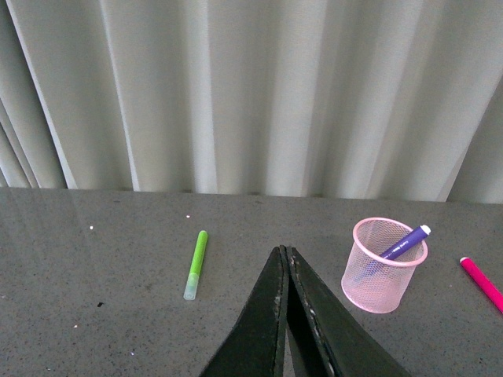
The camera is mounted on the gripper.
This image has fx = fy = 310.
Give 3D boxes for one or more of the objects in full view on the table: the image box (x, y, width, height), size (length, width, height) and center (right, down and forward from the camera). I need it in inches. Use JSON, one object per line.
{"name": "green marker", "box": [183, 230, 25, 70], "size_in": [5.0, 0.6, 0.6], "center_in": [-3.2, 4.5, 18.6]}

